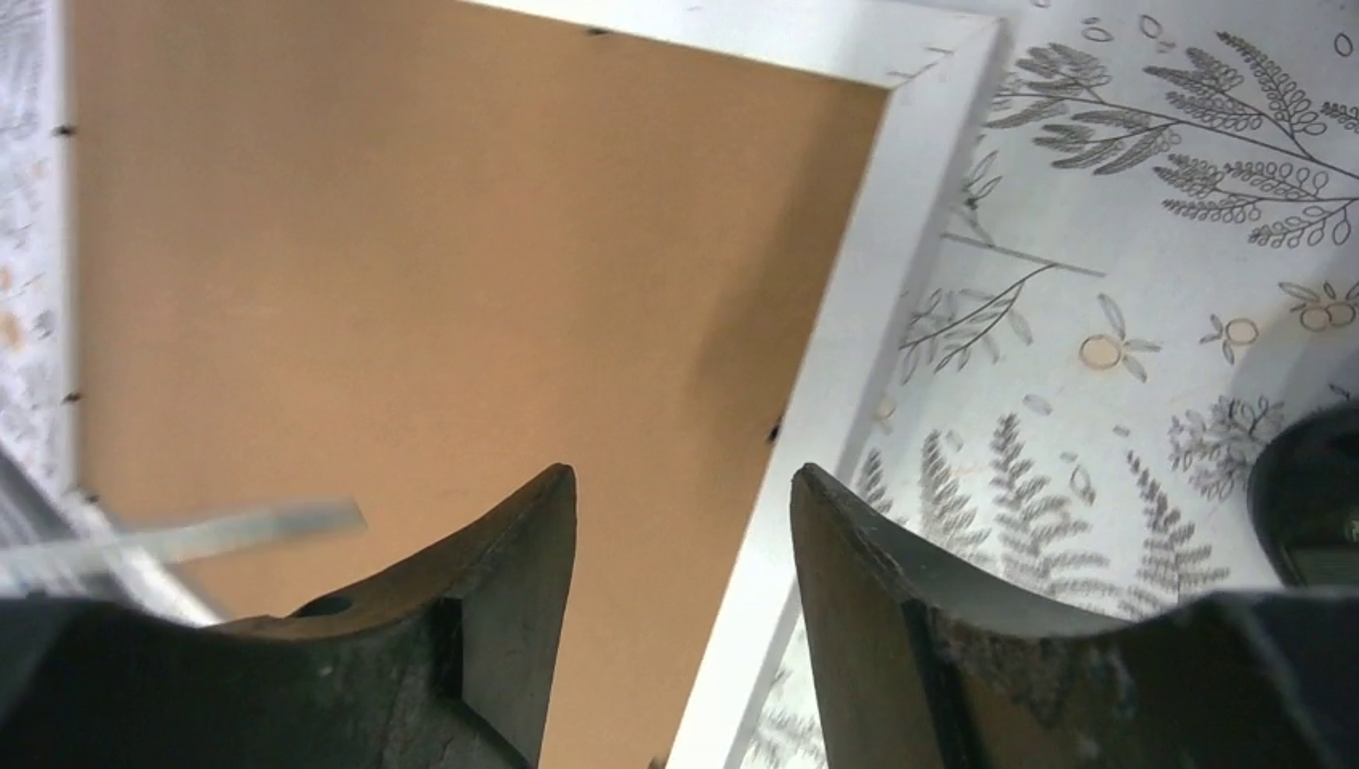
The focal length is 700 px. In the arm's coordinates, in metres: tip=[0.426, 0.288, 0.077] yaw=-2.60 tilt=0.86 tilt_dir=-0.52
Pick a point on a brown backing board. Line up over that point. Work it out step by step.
Brown backing board: pixel (460, 228)
Spot straight below the gripper: (785, 427)
Error right in the picture ≈ -0.119 m
Error up in the picture ≈ 0.061 m
Picture right, in the arm's axes = (cos(yaw), sin(yaw)) = (cos(-2.60), sin(-2.60)) = (-0.857, -0.516)
Picture up, in the arm's axes = (-sin(yaw), cos(yaw)) = (0.516, -0.857)
Move = error right × picture right + error up × picture up = -0.119 × (-0.857, -0.516) + 0.061 × (0.516, -0.857) = (0.133, 0.009) m
New position = tip + move = (0.426, 0.288) + (0.133, 0.009) = (0.559, 0.297) m
Distance to move = √(0.133² + 0.009²) = 0.133 m
Already lined up (within 0.02 m)? 0.133 ≥ 0.02, so no
